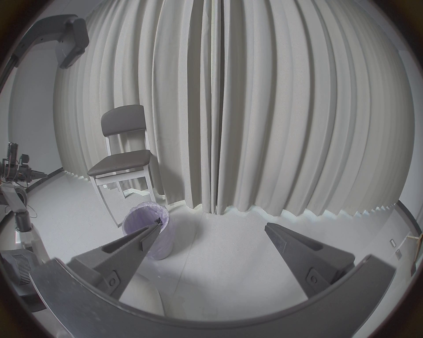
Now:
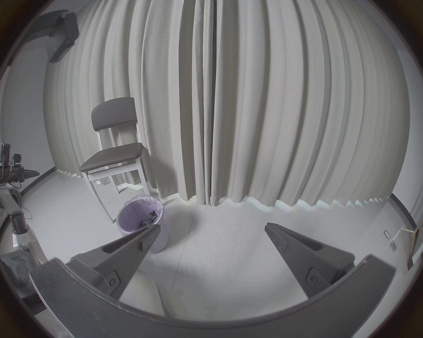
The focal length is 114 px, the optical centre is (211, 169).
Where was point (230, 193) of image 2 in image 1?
[236, 202]
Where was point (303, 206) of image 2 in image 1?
[310, 216]
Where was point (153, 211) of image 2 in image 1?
[159, 218]
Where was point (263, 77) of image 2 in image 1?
[270, 87]
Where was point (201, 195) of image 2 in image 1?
[207, 204]
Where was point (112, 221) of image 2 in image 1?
[117, 225]
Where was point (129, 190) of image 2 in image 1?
[135, 195]
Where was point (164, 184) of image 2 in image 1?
[171, 191]
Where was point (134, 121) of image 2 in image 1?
[143, 128]
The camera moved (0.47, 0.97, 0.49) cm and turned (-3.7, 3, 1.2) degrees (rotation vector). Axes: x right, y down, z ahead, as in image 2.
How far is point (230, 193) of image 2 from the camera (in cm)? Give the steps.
In image 1: (236, 202)
Lens distortion: small
Corrected for the turn = (236, 202) rotated by (3.7, -3, -1.2) degrees = (230, 193)
Parallax in x = 230 − 230 = 0 px, too small to triangulate
Estimated depth ≈ 84.1 cm
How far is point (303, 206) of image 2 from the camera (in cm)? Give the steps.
In image 1: (310, 216)
Lens distortion: too large to triangulate
Estimated depth ≈ 75.1 cm
